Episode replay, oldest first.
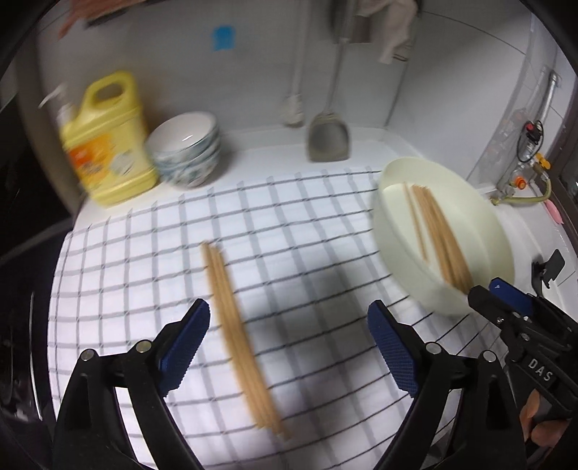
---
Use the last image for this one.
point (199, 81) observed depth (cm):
28
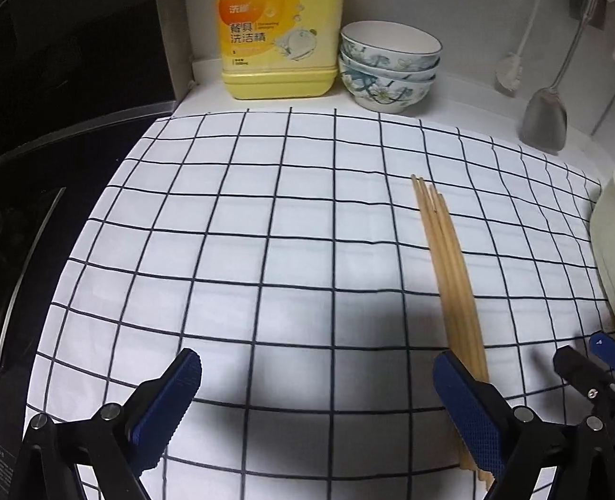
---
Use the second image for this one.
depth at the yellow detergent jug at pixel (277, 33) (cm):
25
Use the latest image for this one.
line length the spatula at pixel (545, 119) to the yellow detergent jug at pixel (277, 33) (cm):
37
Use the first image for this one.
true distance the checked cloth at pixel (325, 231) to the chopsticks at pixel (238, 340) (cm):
19
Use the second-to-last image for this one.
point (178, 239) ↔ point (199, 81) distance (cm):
27
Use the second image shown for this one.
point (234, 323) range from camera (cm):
17
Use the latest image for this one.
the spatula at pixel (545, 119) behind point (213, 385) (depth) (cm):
13
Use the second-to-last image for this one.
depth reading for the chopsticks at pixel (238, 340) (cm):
22
